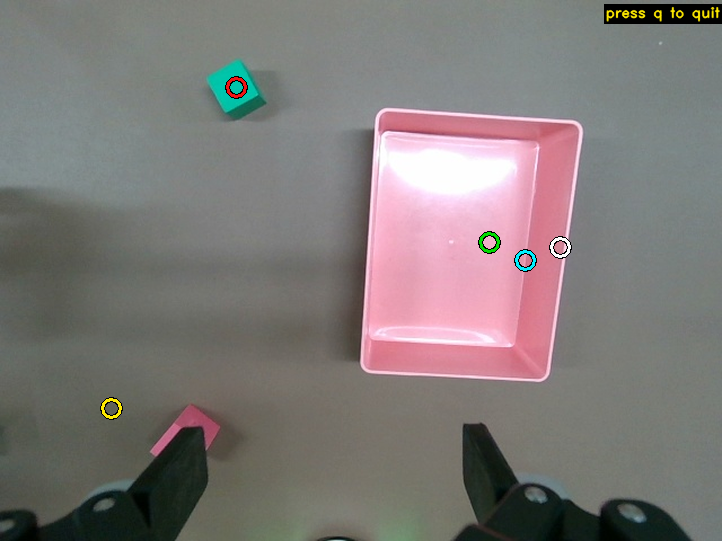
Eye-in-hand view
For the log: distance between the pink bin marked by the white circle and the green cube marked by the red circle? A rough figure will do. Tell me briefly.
It comes to 45cm.
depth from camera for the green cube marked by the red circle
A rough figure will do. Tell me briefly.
54cm.
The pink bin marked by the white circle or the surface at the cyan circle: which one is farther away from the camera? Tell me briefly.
The surface at the cyan circle is the farther one.
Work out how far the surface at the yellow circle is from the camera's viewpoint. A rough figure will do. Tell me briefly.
Roughly 67cm.
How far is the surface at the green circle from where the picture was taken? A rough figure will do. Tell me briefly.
Maybe 63cm.
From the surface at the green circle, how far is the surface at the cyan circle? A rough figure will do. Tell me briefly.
Estimated: 6cm.
